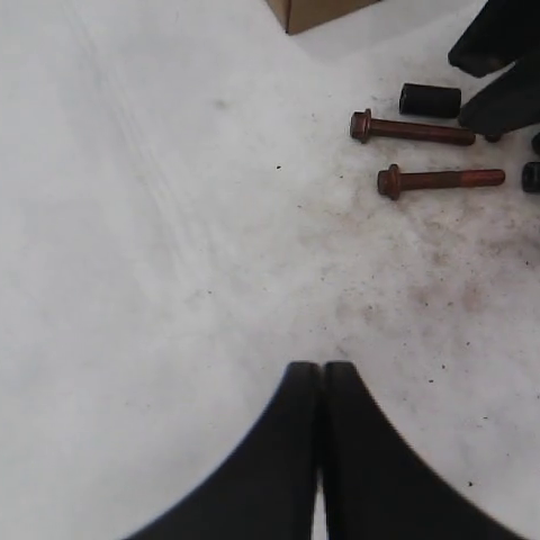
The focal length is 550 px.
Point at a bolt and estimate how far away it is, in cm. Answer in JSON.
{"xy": [394, 180], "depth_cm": 30.6}
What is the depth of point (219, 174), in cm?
31.6
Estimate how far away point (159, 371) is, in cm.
27.5
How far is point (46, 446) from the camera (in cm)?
26.1
